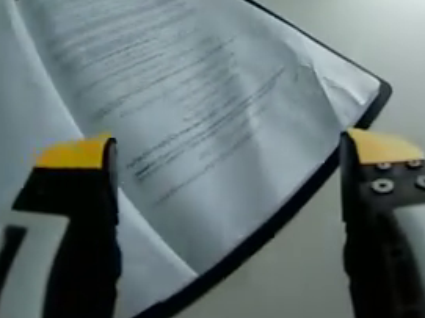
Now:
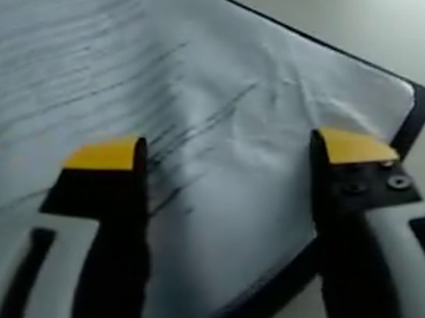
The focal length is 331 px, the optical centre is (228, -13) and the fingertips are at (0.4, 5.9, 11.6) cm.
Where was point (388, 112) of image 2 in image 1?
[364, 99]
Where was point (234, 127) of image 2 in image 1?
[267, 113]
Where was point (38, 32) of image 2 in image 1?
[108, 23]
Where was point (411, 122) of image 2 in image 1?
[376, 106]
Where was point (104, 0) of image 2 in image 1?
out of view
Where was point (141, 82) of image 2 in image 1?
[200, 68]
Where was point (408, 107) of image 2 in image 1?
[374, 96]
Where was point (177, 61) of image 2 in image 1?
[230, 53]
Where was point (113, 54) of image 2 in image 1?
[177, 45]
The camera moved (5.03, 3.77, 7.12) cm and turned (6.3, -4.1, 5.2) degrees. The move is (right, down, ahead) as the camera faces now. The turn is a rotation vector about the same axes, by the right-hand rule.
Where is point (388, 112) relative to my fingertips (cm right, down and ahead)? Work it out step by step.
In image 1: (364, 99)
Lens distortion: too large to triangulate
Depth by eye ≈ 12.4 cm
Right of the camera ≈ 6.9 cm
Down from the camera ≈ 5.4 cm
Offset = (right, down, depth) - fingertips = (6.9, 5.4, 12.4) - (0.4, 5.9, 11.6) = (6.5, -0.5, 0.8) cm
Between the fingers? no
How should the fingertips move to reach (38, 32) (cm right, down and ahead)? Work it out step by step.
In image 1: (108, 23)
Lens distortion: too large to triangulate
Depth by eye ≈ 19.4 cm
Right of the camera ≈ -12.7 cm
Down from the camera ≈ 3.0 cm
Offset = (right, down, depth) - fingertips = (-12.7, 3.0, 19.4) - (0.4, 5.9, 11.6) = (-13.1, -2.9, 7.8) cm
Between the fingers? no
